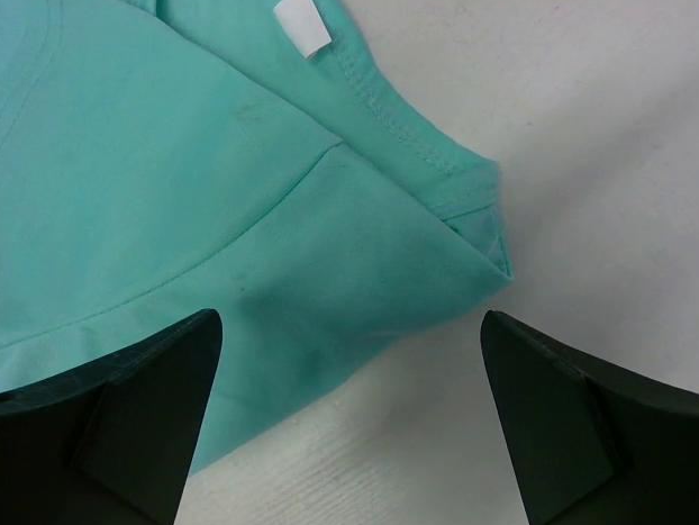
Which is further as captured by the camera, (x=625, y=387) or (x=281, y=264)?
(x=281, y=264)

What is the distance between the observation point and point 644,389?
7.8cm

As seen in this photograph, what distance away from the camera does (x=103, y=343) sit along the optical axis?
0.182 metres

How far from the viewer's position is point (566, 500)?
0.088 m

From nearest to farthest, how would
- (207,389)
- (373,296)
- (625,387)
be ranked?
(625,387) → (207,389) → (373,296)

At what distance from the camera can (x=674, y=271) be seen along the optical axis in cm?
16.9

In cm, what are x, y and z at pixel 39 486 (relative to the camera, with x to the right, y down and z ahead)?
(-4.6, 3.3, 6.6)

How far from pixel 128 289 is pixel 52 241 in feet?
0.131

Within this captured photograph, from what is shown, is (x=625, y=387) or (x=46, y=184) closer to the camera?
(x=625, y=387)

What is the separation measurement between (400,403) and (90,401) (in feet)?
0.404

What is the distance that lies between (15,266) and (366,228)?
15.1cm

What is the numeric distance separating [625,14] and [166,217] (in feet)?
0.655

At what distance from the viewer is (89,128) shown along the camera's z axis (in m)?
0.184

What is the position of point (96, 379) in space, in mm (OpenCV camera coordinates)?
(-50, 23, 87)

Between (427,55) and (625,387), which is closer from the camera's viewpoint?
(625,387)

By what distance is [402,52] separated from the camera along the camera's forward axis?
175 millimetres

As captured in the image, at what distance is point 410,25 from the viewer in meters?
0.175

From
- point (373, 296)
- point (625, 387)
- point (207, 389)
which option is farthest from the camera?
point (373, 296)

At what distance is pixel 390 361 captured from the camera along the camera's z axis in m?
0.177

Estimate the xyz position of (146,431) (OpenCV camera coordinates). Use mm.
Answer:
(-45, 37, 98)

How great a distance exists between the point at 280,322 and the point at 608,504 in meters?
0.125

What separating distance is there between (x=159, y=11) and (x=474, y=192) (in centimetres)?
15.0

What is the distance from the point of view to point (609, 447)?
73 mm
